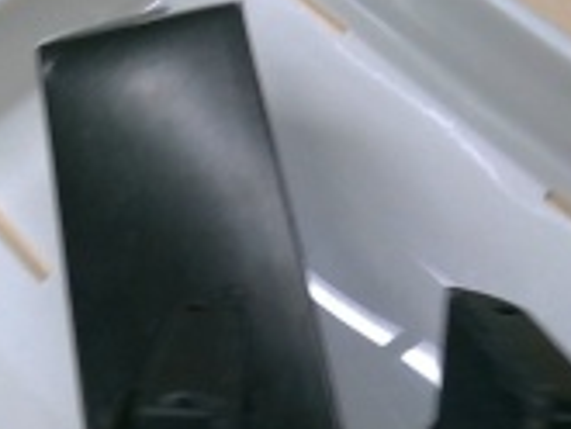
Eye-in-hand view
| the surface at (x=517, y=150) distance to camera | 8.8in |
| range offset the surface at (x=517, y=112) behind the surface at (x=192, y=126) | 2.3in |
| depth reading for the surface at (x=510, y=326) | 3.5in |
